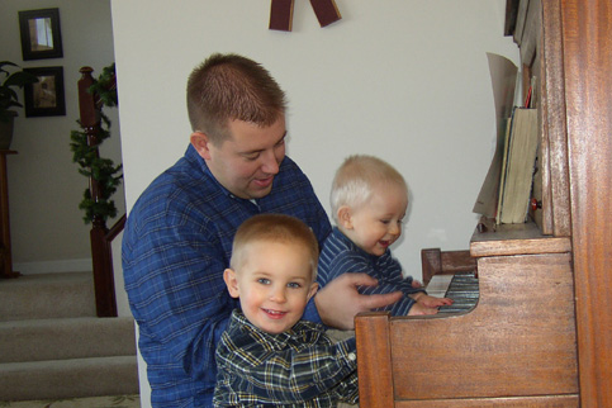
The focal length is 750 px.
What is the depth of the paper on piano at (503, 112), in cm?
153.4
